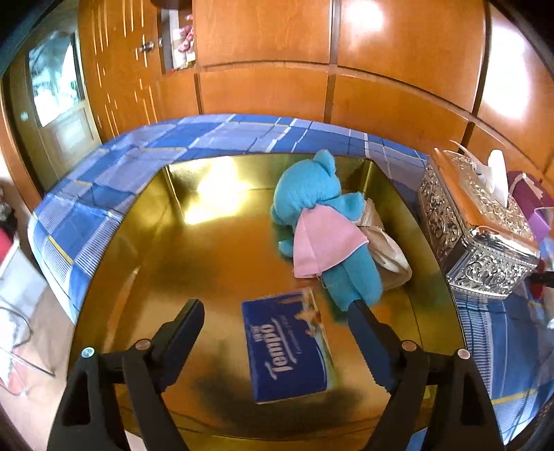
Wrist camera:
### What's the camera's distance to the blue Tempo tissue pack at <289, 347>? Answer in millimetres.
about 123 mm

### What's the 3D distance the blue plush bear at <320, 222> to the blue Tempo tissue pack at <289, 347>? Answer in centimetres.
about 10.7 cm

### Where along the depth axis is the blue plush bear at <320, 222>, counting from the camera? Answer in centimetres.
about 18.2 cm

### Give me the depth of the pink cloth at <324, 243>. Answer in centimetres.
about 17.6 cm

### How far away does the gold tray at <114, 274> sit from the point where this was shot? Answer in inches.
about 6.2 in

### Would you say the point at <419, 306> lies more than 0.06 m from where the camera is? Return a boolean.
true

